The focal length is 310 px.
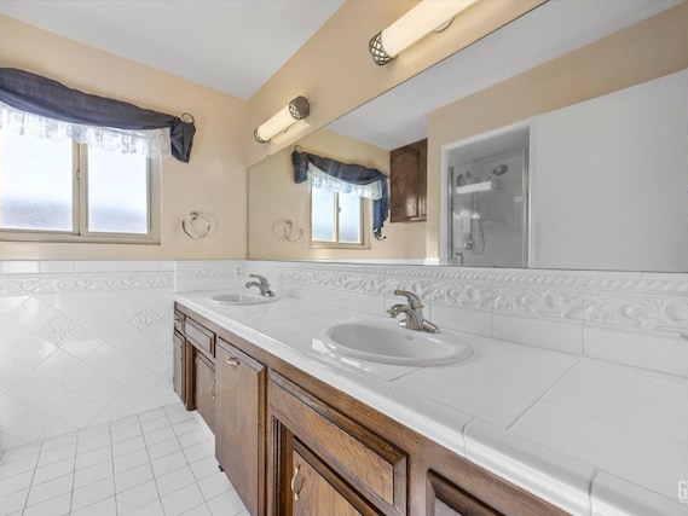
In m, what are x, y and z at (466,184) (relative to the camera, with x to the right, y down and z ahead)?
(0.42, -0.26, 1.07)

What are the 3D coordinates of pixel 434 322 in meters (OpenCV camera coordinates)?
(0.32, 0.23, 1.11)

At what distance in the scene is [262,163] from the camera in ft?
7.50

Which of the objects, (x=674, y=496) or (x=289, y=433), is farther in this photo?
(x=289, y=433)

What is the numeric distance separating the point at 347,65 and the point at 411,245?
100cm

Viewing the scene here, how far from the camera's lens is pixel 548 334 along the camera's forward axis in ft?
2.80

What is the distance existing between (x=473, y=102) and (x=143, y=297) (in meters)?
2.19

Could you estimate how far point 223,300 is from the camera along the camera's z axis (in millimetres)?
1925

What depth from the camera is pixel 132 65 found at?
78.5 inches

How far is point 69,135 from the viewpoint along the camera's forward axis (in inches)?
70.1

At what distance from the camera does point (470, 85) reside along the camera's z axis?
106 cm

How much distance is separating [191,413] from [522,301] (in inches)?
84.1

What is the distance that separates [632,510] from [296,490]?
774 mm

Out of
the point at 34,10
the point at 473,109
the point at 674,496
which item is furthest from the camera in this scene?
the point at 34,10

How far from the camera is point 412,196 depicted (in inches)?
49.8

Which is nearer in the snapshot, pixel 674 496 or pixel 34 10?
pixel 674 496

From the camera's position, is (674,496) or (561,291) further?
(561,291)

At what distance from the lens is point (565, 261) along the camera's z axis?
0.85 m

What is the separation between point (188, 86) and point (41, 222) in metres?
1.30

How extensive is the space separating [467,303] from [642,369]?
43cm

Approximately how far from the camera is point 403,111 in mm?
1307

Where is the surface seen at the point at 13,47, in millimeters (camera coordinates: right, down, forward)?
(-1802, -1147, 1636)

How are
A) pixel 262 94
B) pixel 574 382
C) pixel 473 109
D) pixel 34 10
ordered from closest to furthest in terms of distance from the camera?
pixel 574 382, pixel 473 109, pixel 34 10, pixel 262 94
